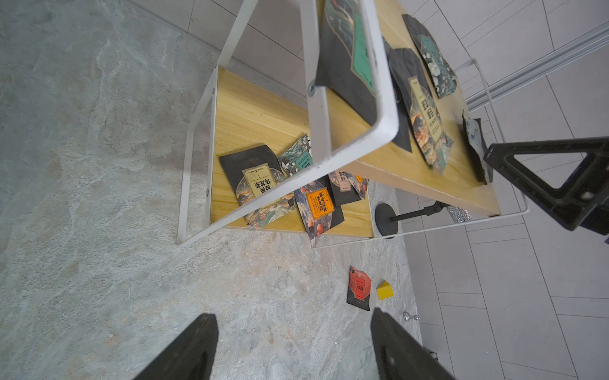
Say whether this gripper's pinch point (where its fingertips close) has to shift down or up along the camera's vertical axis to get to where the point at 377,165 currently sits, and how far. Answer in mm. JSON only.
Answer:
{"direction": "up", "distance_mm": 67}

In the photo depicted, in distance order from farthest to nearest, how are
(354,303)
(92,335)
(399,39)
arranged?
(354,303) > (92,335) > (399,39)

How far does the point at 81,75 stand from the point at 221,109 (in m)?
0.244

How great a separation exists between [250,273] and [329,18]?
1.214 ft

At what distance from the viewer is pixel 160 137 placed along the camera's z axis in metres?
0.358

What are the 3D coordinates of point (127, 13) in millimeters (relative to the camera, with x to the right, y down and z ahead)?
(-297, -309, 375)

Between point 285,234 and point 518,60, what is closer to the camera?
point 285,234

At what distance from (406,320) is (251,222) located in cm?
63.2

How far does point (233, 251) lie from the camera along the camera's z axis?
1.262 feet

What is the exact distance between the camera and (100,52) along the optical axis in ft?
1.098

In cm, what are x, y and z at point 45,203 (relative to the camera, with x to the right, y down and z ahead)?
(-30.8, 0.3, 26.1)

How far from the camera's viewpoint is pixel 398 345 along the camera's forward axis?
0.070 m

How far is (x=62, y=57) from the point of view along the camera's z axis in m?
0.305

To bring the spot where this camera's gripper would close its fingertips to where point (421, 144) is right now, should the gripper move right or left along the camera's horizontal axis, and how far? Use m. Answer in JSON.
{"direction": "right", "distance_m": 0.085}

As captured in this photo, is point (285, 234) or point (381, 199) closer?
point (285, 234)

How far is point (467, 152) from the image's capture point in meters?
0.227

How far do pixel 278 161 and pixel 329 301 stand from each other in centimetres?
34.7

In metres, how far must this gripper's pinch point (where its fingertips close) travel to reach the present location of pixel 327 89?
0.099

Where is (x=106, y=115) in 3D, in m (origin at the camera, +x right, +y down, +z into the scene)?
(-0.285, -0.119, 0.320)

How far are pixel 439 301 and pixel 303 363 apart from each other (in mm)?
533

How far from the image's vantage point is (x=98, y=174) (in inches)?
11.71

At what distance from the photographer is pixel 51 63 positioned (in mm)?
297

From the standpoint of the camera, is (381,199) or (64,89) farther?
(381,199)

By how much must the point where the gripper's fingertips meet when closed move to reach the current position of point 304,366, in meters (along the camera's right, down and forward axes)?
(0.017, 0.252, 0.316)

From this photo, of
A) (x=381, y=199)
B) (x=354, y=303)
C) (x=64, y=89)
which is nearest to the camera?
(x=64, y=89)

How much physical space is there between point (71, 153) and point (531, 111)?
1.004 meters

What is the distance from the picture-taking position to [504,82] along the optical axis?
1.977 feet
